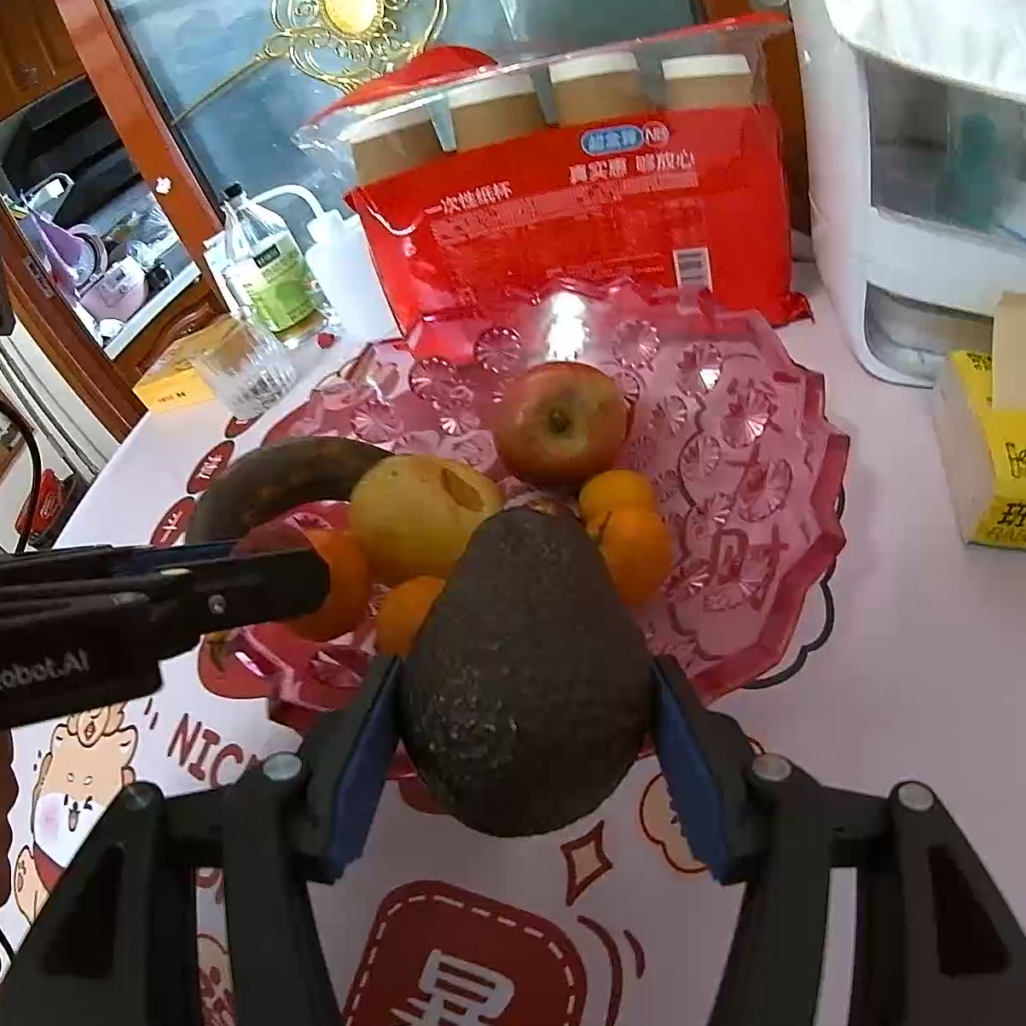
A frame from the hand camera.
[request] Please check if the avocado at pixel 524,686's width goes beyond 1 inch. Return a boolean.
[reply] True
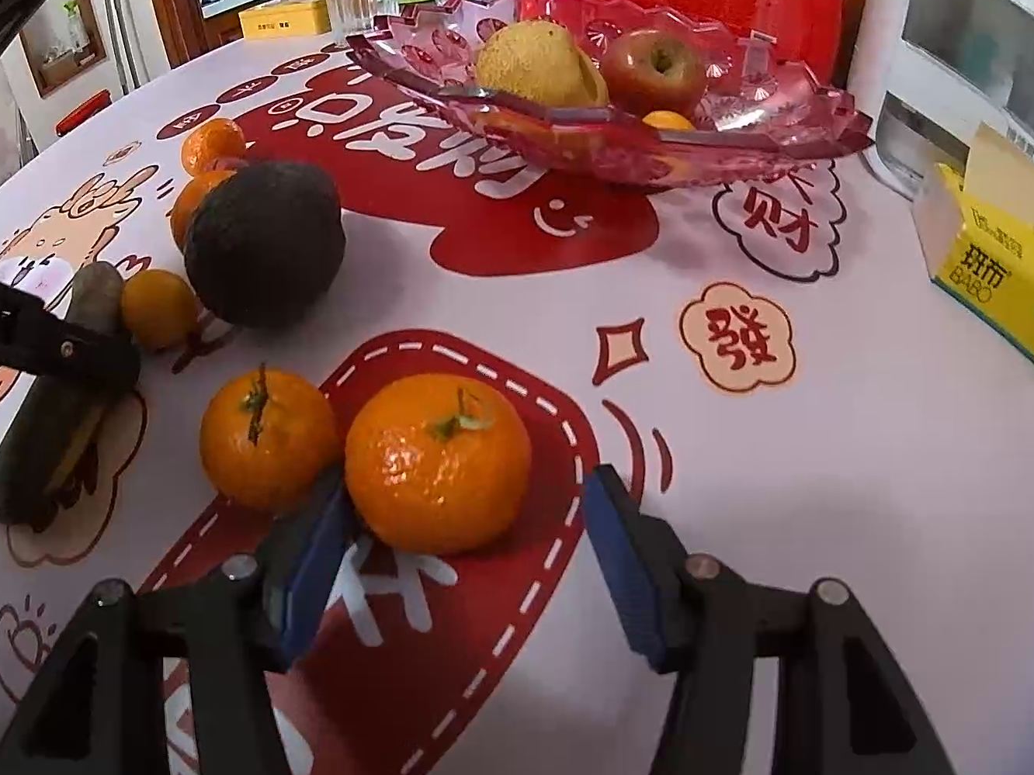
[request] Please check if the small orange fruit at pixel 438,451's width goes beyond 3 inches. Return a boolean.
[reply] False
